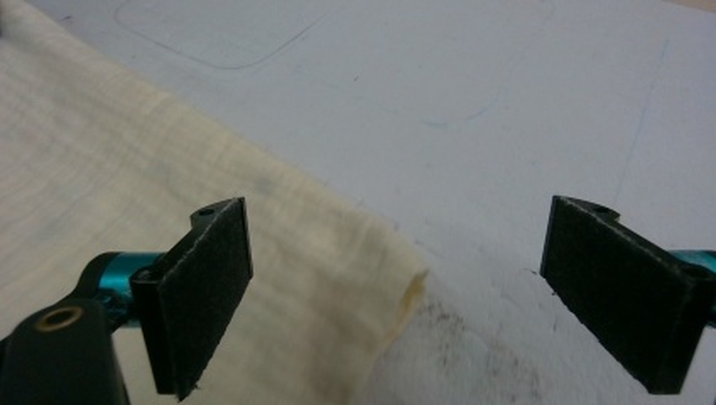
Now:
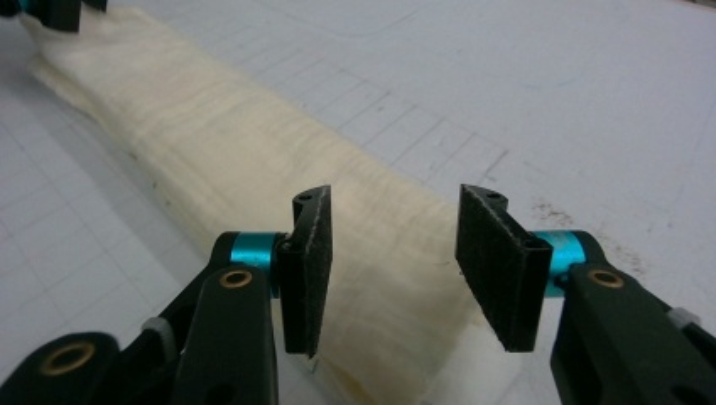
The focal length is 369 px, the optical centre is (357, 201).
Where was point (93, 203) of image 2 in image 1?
out of view
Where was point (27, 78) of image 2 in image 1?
out of view
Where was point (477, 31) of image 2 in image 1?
[380, 47]
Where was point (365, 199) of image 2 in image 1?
hidden
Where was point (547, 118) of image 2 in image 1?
[450, 170]
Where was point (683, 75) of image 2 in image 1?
[608, 90]
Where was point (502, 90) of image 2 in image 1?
[401, 132]
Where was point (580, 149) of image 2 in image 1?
[484, 213]
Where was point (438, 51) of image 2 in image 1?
[331, 81]
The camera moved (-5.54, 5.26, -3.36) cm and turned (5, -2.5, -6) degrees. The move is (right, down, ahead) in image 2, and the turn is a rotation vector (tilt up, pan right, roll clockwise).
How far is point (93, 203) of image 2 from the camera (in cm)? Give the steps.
In image 1: out of view, so can't triangulate
Depth by eye ≈ 16.9 cm
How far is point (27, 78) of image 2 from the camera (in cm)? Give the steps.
In image 1: out of view, so can't triangulate
Depth by eye ≈ 23.6 cm
